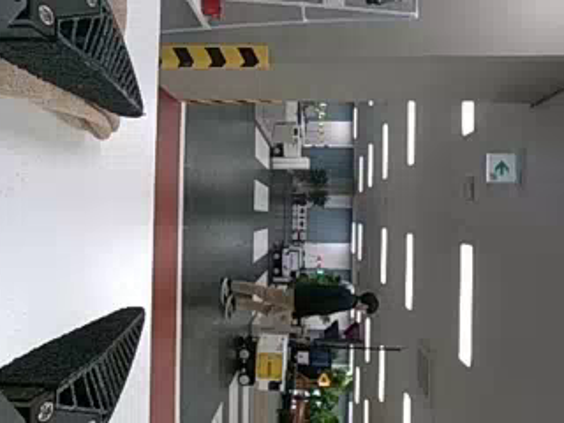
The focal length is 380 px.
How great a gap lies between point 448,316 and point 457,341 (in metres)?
0.370

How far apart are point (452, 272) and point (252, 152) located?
12.234ft

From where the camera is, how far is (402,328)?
674.4cm

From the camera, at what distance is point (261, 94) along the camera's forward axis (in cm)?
271.3

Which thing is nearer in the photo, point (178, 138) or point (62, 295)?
point (62, 295)

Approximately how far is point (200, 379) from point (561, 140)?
11.939 ft

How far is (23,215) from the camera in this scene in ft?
1.201

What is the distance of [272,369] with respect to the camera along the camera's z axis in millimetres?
5297

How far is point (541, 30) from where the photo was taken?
6.516ft

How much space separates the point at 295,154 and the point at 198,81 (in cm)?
661.5

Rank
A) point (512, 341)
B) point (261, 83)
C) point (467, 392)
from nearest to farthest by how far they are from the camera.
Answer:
point (261, 83) < point (512, 341) < point (467, 392)

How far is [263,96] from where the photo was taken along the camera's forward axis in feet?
9.090

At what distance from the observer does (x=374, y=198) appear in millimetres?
8347

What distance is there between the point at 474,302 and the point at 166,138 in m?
3.253

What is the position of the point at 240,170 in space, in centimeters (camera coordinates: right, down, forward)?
(-59.8, -60.4, 560.3)

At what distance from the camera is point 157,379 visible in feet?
9.149

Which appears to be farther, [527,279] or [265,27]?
[527,279]

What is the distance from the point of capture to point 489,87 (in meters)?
2.455

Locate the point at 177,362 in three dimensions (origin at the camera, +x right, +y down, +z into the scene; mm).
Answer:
(-858, 1237, 3163)

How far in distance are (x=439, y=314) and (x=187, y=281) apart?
327.3 centimetres

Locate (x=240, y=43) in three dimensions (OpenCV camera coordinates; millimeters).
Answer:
(-232, -949, 2154)

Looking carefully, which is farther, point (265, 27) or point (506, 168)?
point (506, 168)

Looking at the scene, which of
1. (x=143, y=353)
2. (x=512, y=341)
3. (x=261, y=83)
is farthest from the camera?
(x=512, y=341)
